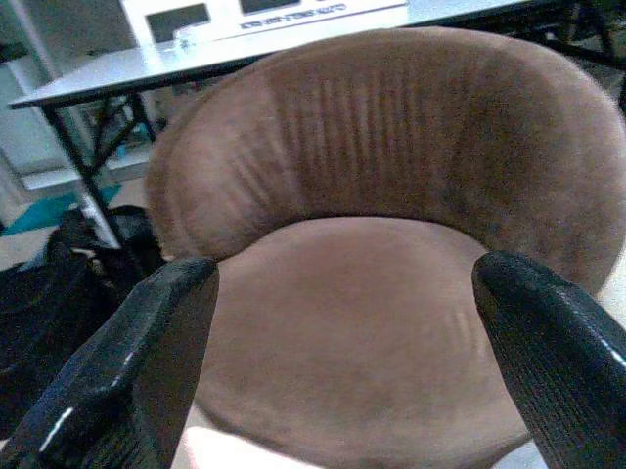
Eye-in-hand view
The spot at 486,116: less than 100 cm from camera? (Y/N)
Y
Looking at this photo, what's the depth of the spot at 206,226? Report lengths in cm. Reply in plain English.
From the viewpoint of this photo, the spot at 206,226 is 80.2 cm away.
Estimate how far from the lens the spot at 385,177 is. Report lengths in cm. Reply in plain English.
The camera's distance to the spot at 385,177 comes out to 83.9 cm.
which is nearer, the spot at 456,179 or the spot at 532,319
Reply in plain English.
For the spot at 456,179 versus the spot at 532,319, closer to the camera is the spot at 532,319.
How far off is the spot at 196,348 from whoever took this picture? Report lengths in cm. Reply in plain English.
In camera coordinates, the spot at 196,348 has a depth of 8.4 cm.
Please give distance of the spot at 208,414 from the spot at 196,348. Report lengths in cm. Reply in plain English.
The actual distance between the spot at 208,414 and the spot at 196,348 is close to 57.2 cm.
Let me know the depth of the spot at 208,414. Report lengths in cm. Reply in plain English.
Seen from the camera, the spot at 208,414 lies at a depth of 58.5 cm.
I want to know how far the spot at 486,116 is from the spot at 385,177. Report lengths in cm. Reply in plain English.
The straight-line distance between the spot at 486,116 and the spot at 385,177 is 22.8 cm.
